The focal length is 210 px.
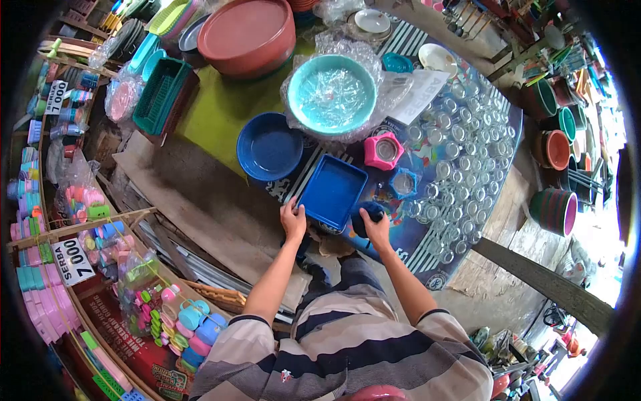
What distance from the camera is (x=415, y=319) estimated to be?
0.392 metres

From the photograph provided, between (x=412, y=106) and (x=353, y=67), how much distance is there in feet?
0.828

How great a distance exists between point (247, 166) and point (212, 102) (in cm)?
43.3

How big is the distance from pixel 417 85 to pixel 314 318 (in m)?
0.884

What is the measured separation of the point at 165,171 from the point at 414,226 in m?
1.910

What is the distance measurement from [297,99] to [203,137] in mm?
512

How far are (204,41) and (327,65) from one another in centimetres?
53.8

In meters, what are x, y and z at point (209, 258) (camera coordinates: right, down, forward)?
(-0.795, 0.459, 1.285)

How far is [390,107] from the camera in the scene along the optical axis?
62.8 centimetres

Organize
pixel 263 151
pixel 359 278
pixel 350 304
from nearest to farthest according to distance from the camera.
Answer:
1. pixel 350 304
2. pixel 359 278
3. pixel 263 151

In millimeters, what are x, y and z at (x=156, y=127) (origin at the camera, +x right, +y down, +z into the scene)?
(-770, -317, 710)

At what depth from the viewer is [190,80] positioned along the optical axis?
30.17 inches

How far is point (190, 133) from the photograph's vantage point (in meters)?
0.848

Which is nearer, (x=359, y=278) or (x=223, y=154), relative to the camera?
(x=359, y=278)

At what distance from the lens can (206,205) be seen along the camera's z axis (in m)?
1.506

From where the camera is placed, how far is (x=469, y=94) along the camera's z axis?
63.1 centimetres

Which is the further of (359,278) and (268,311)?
(359,278)

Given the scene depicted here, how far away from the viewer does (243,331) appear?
0.993 ft

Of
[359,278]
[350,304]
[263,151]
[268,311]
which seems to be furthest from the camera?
[263,151]

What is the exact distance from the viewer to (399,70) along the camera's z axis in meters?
0.728

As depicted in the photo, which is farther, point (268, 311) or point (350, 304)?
point (350, 304)

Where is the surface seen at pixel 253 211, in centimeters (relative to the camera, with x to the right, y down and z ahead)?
(-49.1, 12.5, 148.9)

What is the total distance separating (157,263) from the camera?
2.677 ft
